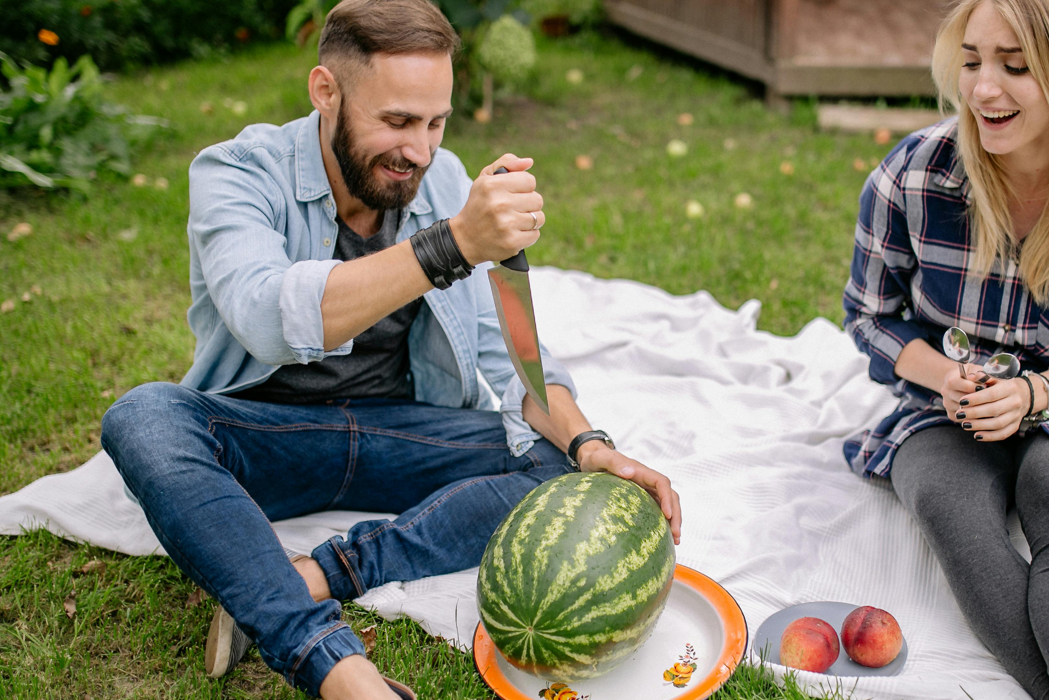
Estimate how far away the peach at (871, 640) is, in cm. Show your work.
Edge pixels: (840, 636), (902, 636)
True size ≈ 14.8 cm
Apparent size = 902 - 840 = 62 px
Focal length ≈ 940 px
Depth = focal length × true size / apparent size = 940 × 14.8 / 62 = 224.4 cm
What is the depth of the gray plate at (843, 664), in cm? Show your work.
Edge pixels: (758, 627), (907, 655)
True size ≈ 37.7 cm
Apparent size = √((907 - 758)² + (655 - 627)²) = 152 px
Depth = focal length × true size / apparent size = 940 × 37.7 / 152 = 233.1 cm
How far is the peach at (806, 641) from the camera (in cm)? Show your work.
Edge pixels: (779, 646), (840, 646)
True size ≈ 14.3 cm
Apparent size = 840 - 779 = 61 px
Depth = focal length × true size / apparent size = 940 × 14.3 / 61 = 220.4 cm
